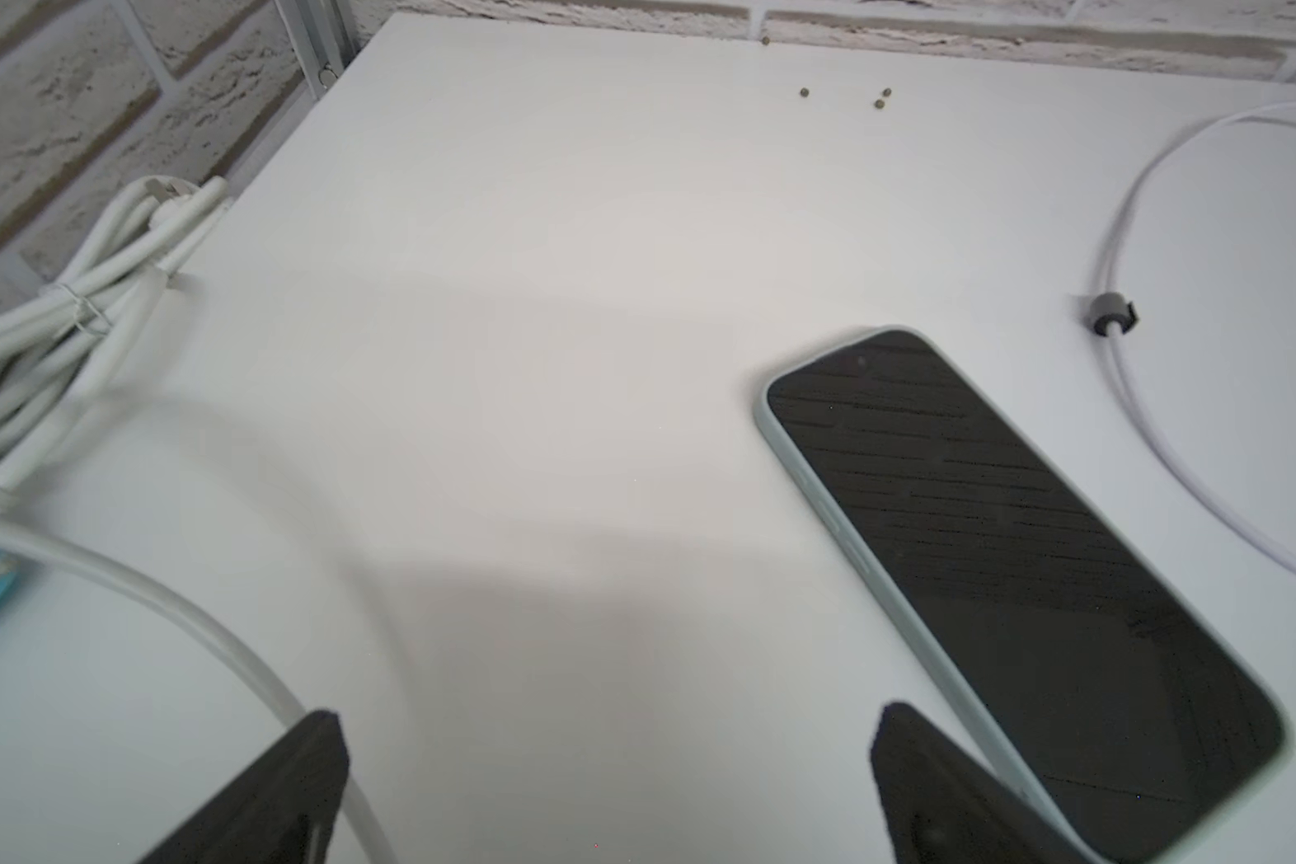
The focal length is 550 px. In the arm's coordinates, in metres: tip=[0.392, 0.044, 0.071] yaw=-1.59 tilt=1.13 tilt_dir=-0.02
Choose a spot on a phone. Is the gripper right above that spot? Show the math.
Phone: pixel (1119, 720)
Spot straight below the gripper: (616, 769)
Error right in the picture: about 0.125 m
Error up in the picture: about 0.007 m
Picture right, in the arm's axes = (cos(yaw), sin(yaw)) = (cos(-1.59), sin(-1.59)) = (-0.019, -1.000)
Picture up, in the arm's axes = (-sin(yaw), cos(yaw)) = (1.000, -0.019)
Move = error right * picture right + error up * picture up = 0.125 * (-0.019, -1.000) + 0.007 * (1.000, -0.019) = (0.005, -0.125) m
Target = tip + move = (0.392, 0.044) + (0.005, -0.125) = (0.397, -0.081) m
Length of the move = sqrt(0.005^2 + (-0.125)^2) = 0.125 m
Lined up (within 0.02 m)? 0.125 >= 0.02, so no
